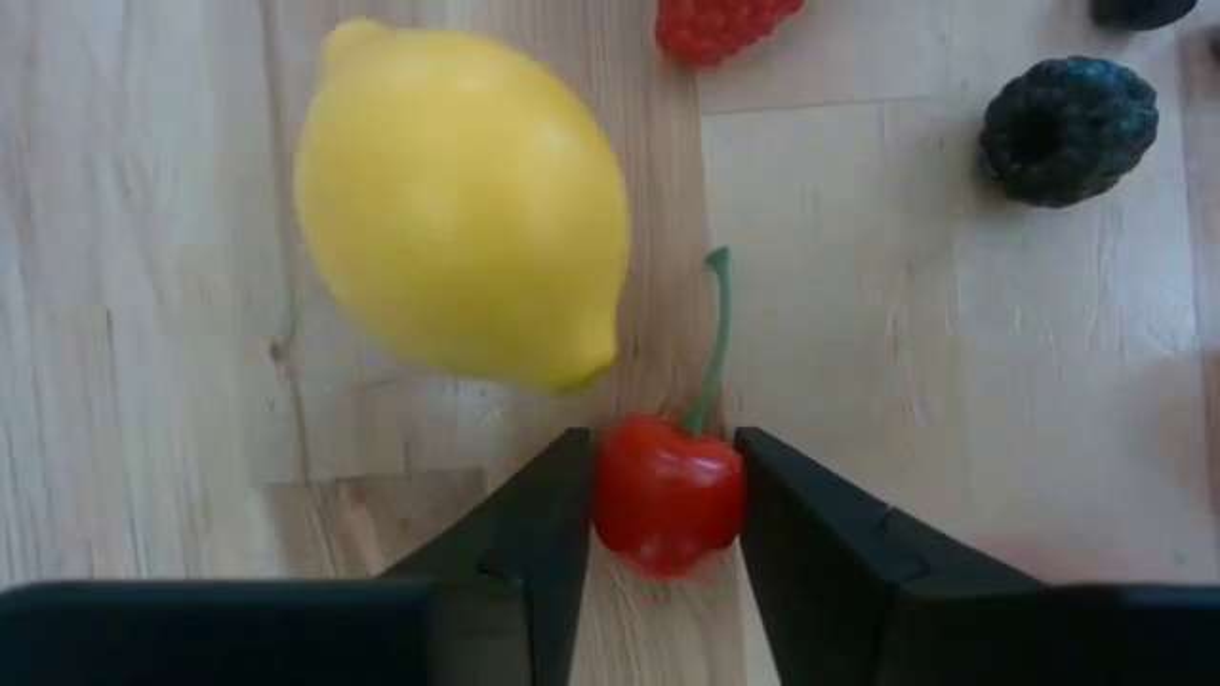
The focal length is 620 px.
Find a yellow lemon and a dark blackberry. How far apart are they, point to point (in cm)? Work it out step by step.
Yellow lemon: pixel (464, 201), depth ≈ 6.9 cm
Dark blackberry: pixel (1068, 130), depth ≈ 9.2 cm
Offset across the image ≈ 8.7 cm
Depth offset = 9.2 - 6.9 = 2.3 cm
Distance = √(offset across the image² + depth offset²) = √(8.7² + 2.3²) = 9.0 cm
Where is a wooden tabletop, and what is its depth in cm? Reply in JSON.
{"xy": [155, 458], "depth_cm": 10.8}
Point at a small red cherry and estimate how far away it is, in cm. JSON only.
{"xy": [666, 498], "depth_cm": 8.9}
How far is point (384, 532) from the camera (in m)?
0.108
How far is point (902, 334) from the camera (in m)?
0.108
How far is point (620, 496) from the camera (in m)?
0.092
